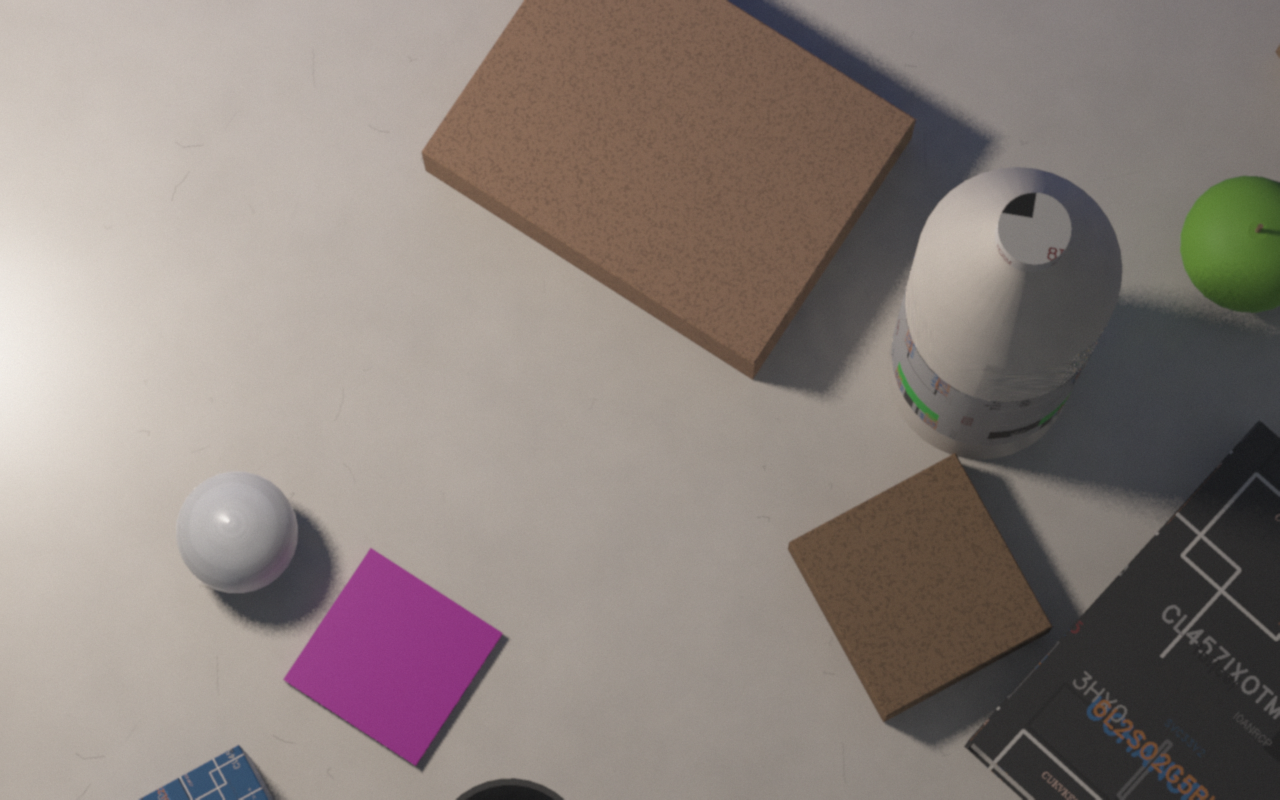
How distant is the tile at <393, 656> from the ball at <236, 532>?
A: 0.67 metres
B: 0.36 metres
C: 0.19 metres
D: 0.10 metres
D
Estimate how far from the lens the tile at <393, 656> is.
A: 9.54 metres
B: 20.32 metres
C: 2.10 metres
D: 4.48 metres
C
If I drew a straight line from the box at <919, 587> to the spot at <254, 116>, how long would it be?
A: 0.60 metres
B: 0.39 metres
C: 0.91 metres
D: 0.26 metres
B
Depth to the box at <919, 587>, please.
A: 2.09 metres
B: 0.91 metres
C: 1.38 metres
A
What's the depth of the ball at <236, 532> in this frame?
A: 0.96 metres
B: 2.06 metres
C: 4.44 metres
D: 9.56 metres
B
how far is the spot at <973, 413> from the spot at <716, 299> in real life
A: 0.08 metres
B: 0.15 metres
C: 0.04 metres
B
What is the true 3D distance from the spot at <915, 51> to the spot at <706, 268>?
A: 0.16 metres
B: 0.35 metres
A
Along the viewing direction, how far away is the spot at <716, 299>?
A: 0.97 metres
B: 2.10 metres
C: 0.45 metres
B
